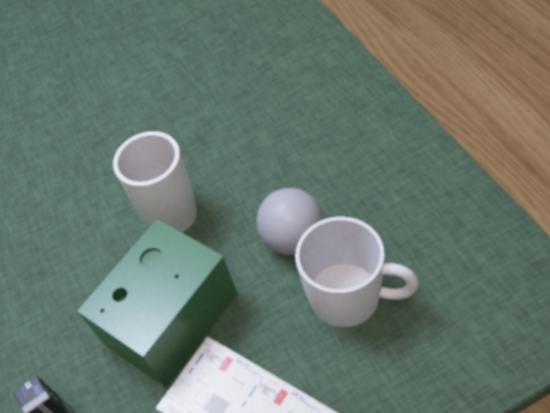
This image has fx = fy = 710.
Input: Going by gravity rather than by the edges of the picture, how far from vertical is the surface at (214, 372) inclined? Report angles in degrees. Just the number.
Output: 90
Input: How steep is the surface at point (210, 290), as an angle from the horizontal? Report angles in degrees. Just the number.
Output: 90
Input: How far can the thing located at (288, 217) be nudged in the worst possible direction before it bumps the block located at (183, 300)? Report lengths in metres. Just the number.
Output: 0.05
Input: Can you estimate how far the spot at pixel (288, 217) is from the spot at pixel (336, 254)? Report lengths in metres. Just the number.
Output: 0.06
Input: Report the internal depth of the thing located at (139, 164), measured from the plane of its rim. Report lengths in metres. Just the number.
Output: 0.10
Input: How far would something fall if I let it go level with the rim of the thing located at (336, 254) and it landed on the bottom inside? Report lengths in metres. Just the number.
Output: 0.07
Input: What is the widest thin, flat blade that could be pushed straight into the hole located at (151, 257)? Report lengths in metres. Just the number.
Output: 0.02
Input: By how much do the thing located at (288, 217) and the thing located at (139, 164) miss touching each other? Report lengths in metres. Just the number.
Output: 0.08
